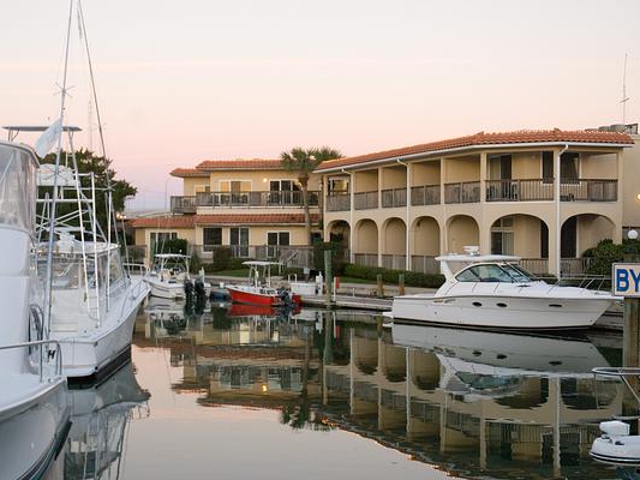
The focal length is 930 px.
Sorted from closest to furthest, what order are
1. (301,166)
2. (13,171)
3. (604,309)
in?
(13,171) < (604,309) < (301,166)

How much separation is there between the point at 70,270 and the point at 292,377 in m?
6.67

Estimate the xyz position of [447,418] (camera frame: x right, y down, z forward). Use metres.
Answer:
(2.50, 3.51, 18.42)

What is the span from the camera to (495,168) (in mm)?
42143

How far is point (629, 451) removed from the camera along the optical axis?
497 inches

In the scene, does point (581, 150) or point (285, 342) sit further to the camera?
point (581, 150)

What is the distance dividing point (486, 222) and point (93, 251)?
18.8 meters

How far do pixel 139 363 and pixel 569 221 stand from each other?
22.2m

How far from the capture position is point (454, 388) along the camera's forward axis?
854 inches

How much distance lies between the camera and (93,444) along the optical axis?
53.0ft

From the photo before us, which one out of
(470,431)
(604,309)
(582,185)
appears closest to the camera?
(470,431)

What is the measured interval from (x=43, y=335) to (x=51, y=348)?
235 cm

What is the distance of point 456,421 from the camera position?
59.2 ft

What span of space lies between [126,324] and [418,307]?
12830mm

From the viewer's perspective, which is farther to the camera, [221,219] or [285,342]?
[221,219]

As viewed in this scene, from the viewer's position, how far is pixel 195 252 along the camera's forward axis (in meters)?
62.1

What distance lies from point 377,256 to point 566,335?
63.4 feet

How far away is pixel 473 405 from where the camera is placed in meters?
19.6

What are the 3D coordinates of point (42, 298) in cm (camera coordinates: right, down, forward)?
(-574, 120, 1922)

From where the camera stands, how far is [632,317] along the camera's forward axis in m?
18.3

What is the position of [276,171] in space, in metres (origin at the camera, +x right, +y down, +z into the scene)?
(-2.98, -4.76, 64.33)

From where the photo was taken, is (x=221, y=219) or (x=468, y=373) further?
(x=221, y=219)

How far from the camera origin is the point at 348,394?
21.3 metres
